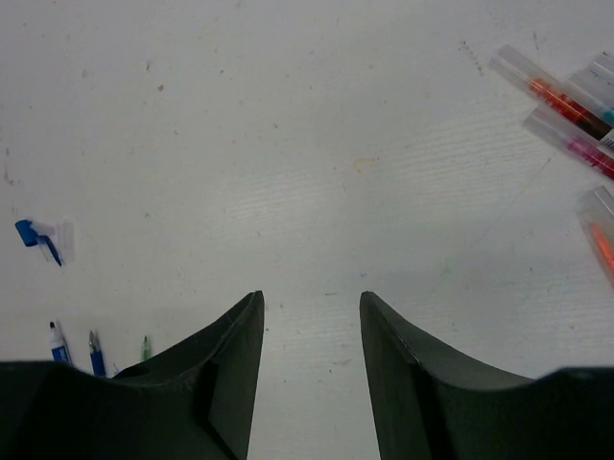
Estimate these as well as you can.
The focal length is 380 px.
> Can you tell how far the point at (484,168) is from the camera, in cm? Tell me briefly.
The estimated depth of the point at (484,168) from the camera is 25.7 centimeters.
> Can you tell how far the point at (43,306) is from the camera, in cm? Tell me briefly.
The estimated depth of the point at (43,306) from the camera is 45.9 centimeters.
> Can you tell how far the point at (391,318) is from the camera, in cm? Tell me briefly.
The estimated depth of the point at (391,318) from the camera is 11.1 centimeters.
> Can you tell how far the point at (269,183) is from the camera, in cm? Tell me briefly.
The estimated depth of the point at (269,183) from the camera is 32.3 centimeters.
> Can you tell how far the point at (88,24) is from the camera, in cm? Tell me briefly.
The estimated depth of the point at (88,24) from the camera is 38.8 centimeters.
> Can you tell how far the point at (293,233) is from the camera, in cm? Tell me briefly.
The estimated depth of the point at (293,233) from the camera is 31.8 centimeters.
